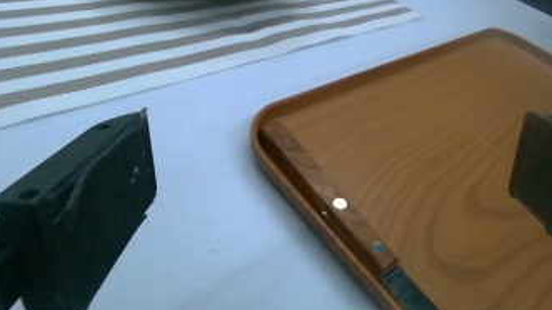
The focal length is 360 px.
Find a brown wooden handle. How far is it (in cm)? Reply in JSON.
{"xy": [309, 179], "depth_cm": 18.5}
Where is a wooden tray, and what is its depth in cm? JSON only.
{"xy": [404, 130], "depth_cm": 25.2}
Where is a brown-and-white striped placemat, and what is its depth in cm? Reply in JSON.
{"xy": [69, 35], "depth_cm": 24.5}
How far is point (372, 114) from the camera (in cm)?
25.7
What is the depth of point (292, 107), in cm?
23.3
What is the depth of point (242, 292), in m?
0.150
